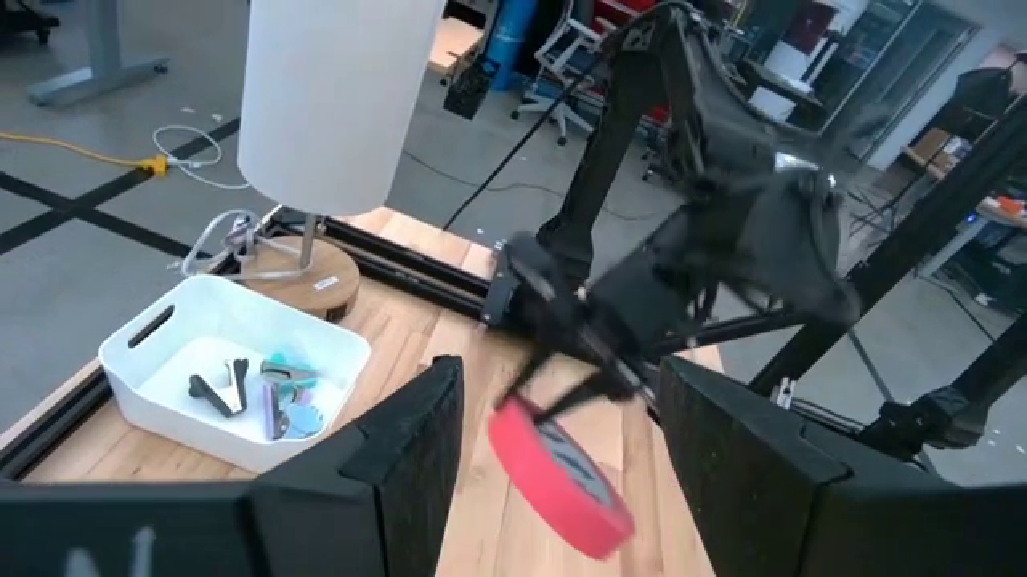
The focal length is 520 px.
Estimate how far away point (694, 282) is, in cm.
35.0
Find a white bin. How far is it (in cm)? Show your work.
Location: (212, 322)
Opposite edges: (194, 448), (258, 294)
Apparent span = sqrt((258 - 194)**2 + (448 - 294)**2) = 167 px
Actual span ~ 15.5 cm
Depth = focal length * actual span / apparent span = 520 * 15.5 / 167 = 48.3 cm
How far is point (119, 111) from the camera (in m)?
2.27
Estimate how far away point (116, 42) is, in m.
2.36
